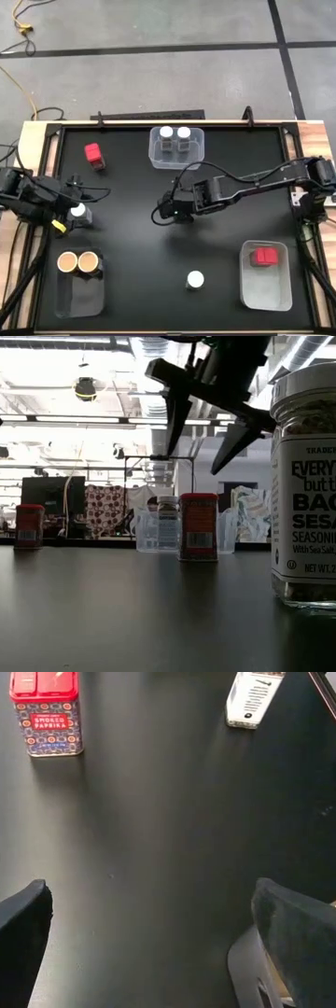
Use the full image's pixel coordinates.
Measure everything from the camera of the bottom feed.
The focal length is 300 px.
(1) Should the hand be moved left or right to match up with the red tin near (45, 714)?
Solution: left
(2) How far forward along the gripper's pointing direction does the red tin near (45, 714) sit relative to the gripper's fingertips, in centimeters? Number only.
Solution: 23.6
